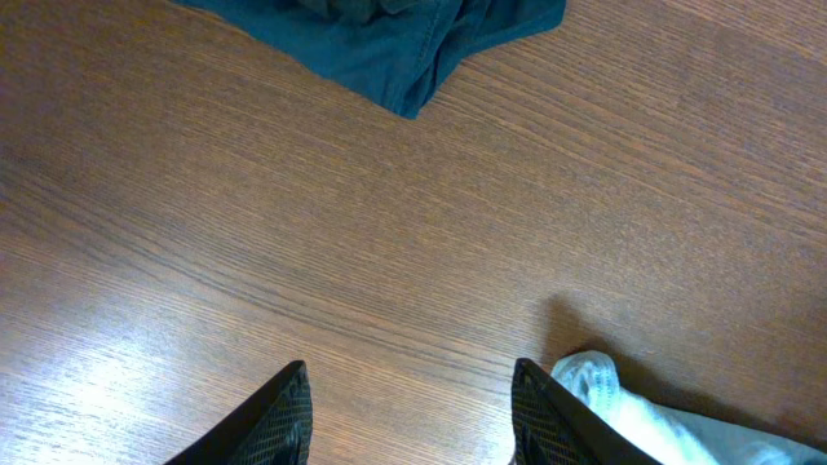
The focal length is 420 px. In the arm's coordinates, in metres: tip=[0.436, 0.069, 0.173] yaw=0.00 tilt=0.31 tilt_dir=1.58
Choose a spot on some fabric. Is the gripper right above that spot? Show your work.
Fabric: at (385, 45)
Spot straight below the gripper: (414, 245)
Error right in the picture ≈ -0.016 m
Error up in the picture ≈ 0.111 m
Picture right, in the arm's axes = (cos(yaw), sin(yaw)) = (cos(0.00), sin(0.00)) = (1.000, 0.000)
Picture up, in the arm's axes = (-sin(yaw), cos(yaw)) = (0.000, 1.000)
Move = error right × picture right + error up × picture up = -0.016 × (1.000, 0.000) + 0.111 × (0.000, 1.000) = (-0.016, 0.111) m
New position = tip + move = (0.436, 0.069) + (-0.016, 0.111) = (0.420, 0.180) m
Length of the move = √((-0.016)² + 0.111²) = 0.112 m
Lined up (within 0.02 m)? 0.112 ≥ 0.02, so no
